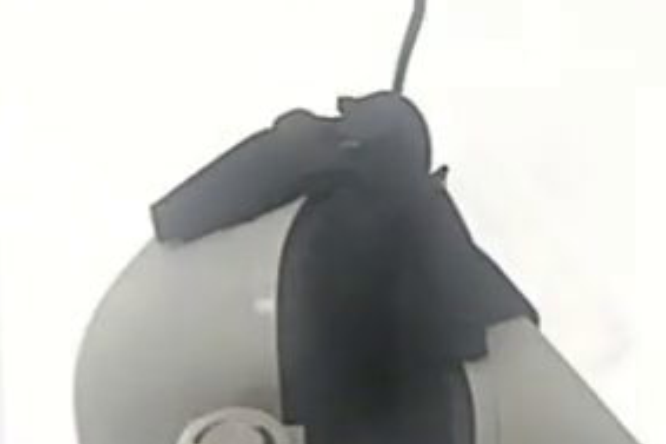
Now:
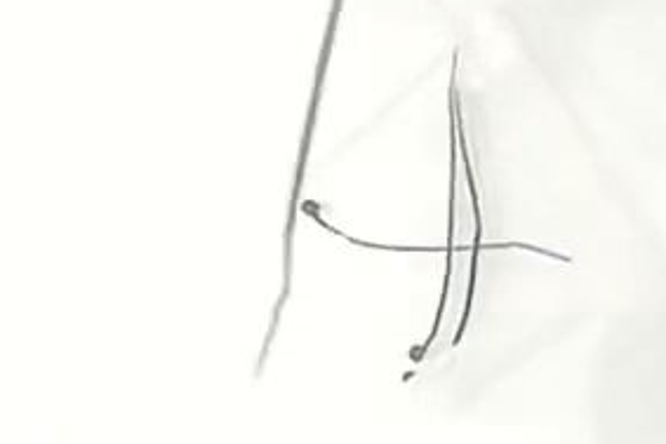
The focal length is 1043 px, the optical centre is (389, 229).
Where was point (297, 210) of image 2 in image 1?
hidden
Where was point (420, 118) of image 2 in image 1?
hidden
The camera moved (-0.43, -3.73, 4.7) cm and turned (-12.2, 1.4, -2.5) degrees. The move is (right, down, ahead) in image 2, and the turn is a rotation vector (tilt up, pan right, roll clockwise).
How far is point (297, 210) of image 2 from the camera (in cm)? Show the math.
Match in image 1: hidden, so can't triangulate
Depth by eye: about 35.4 cm
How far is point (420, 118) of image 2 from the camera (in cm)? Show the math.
Match in image 1: hidden, so can't triangulate
Depth by eye: about 32.6 cm
